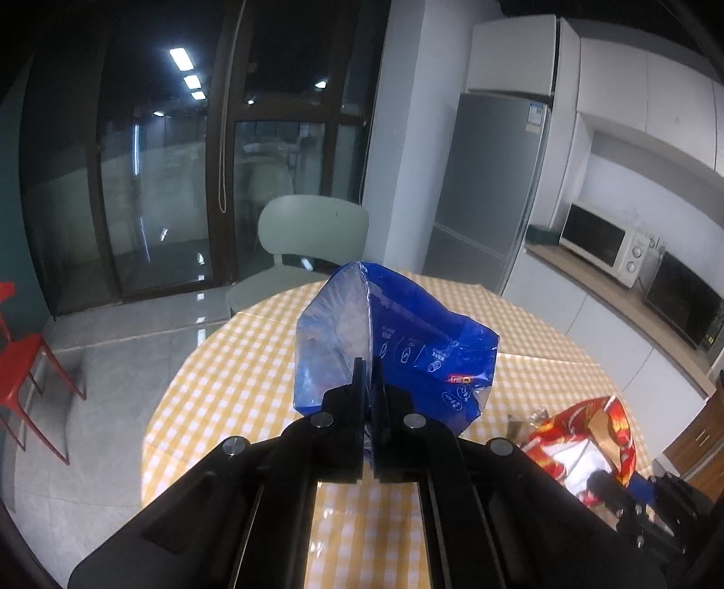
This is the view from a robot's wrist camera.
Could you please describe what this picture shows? A black gripper holds a packet above a table in a kitchen area, with chairs, a fridge and countertop appliances around it.
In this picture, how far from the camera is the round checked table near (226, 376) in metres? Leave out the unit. 0.328
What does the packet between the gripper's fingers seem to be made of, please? It seems to be made of thin, shiny plastic film.
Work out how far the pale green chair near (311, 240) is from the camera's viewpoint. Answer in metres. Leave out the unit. 1.111
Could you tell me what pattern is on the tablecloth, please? Yellow and white checks
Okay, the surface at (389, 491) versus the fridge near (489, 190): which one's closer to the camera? surface at (389, 491)
